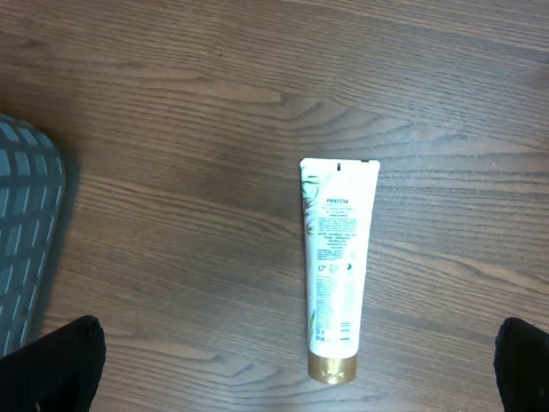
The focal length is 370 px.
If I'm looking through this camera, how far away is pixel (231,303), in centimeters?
roughly 40.2 centimeters
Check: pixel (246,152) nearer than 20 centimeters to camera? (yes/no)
no
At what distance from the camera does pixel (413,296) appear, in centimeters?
roughly 37.6 centimeters
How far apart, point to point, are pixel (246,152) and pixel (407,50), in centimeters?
roughly 18.8 centimeters
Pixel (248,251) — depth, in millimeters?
roughly 393 millimeters
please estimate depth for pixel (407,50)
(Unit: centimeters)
roughly 35.5 centimeters
